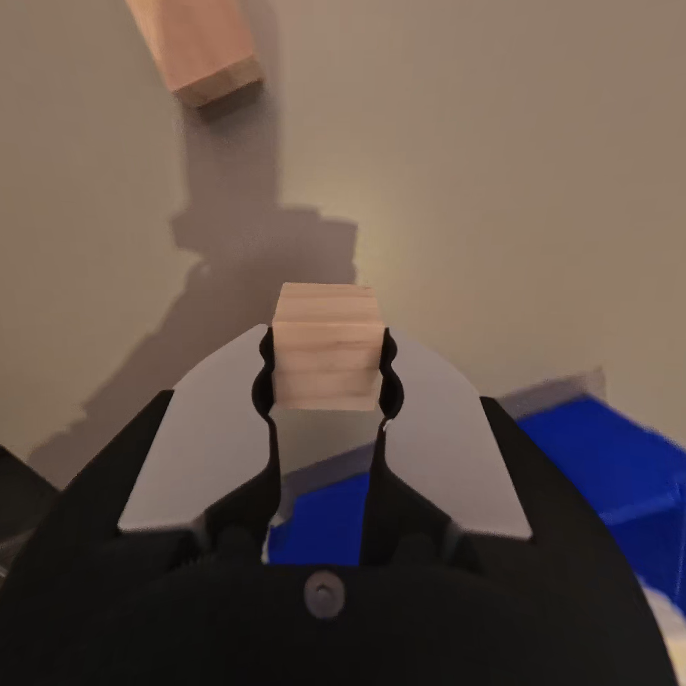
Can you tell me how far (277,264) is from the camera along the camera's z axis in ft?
0.715

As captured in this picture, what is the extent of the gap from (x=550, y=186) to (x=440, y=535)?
8.85 inches

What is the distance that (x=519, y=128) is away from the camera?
0.659ft

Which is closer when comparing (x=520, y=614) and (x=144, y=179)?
(x=520, y=614)

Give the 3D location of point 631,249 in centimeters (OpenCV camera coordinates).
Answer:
(18.7, -6.0, 23.9)

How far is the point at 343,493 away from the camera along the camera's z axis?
0.949 ft

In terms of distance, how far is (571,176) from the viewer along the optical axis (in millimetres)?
215

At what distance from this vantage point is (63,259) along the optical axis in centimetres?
20.2

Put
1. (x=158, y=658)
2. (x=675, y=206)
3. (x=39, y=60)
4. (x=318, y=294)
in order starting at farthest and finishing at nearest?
(x=675, y=206) > (x=39, y=60) > (x=318, y=294) > (x=158, y=658)

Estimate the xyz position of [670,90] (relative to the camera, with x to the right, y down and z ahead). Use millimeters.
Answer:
(175, -135, 201)

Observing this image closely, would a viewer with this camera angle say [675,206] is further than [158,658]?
Yes

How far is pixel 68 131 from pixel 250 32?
4.14 inches

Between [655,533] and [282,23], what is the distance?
423 mm

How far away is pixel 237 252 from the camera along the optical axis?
0.212 meters

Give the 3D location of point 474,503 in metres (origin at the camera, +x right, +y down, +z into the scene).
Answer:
(0.025, 0.031, 0.066)

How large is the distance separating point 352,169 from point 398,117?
3.4 cm

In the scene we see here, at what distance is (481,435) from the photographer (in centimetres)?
8.2

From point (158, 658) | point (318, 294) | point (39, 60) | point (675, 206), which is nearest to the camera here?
point (158, 658)

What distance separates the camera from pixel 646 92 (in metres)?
0.200

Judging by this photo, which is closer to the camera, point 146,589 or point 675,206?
point 146,589

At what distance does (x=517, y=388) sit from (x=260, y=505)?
26.1cm

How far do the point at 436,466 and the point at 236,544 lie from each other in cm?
4.2

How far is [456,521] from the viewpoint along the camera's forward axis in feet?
0.205
